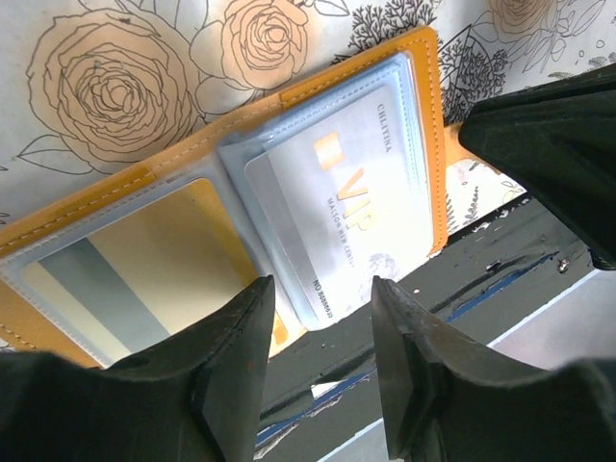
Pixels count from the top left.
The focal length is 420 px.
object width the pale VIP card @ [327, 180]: 2 inches
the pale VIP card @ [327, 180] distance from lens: 5 inches
